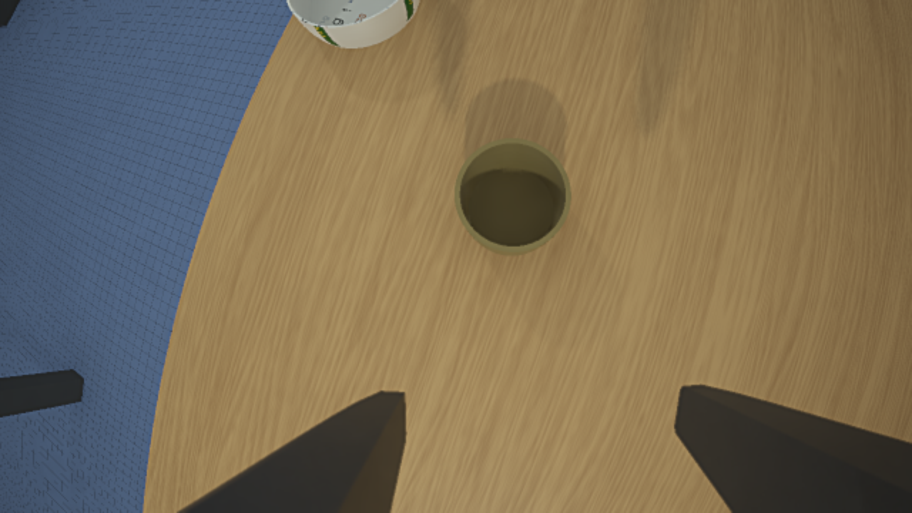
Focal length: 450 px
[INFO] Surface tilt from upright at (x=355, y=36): 6°
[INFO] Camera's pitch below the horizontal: 82°
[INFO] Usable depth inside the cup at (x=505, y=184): 4 centimetres
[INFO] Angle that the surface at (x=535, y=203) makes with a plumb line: 90°
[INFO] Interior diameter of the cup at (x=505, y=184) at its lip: 5 centimetres
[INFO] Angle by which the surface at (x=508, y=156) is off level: 87°
